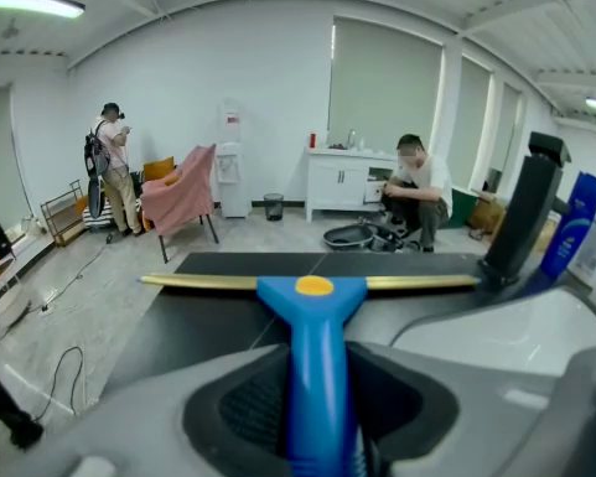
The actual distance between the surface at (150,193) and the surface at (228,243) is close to 0.77 m.
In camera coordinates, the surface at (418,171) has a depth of 1.39 m.
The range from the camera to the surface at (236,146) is 1.82 m.
